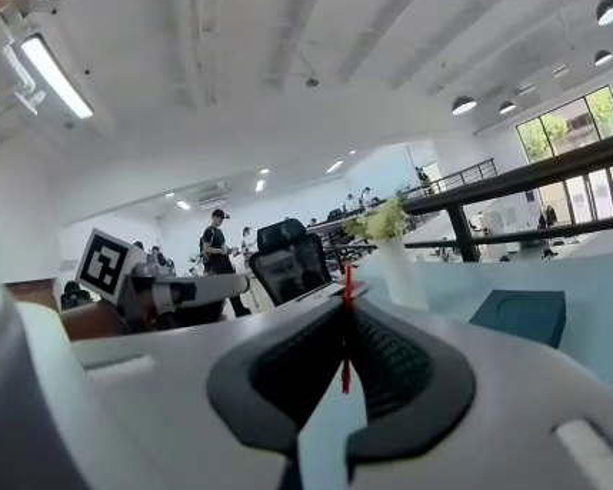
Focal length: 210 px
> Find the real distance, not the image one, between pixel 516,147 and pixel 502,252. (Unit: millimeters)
2954
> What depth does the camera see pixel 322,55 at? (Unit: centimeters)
278.0
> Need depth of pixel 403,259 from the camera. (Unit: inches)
19.9
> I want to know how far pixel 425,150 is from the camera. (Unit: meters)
4.688
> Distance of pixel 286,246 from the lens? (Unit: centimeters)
152.2
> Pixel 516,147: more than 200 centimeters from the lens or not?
yep
